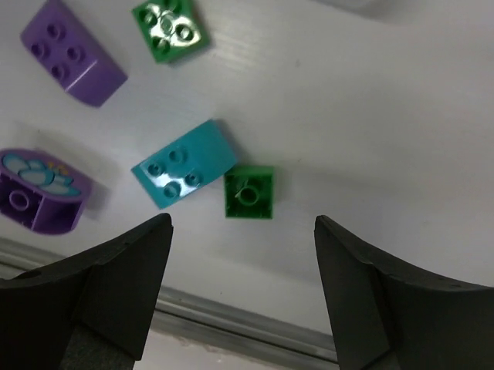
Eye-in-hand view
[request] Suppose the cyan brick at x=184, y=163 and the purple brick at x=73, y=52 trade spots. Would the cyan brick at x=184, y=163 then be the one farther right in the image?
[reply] No
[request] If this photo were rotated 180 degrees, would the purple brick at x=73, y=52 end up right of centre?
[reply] Yes
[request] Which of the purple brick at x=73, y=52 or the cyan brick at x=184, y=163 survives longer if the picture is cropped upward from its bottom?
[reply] The purple brick
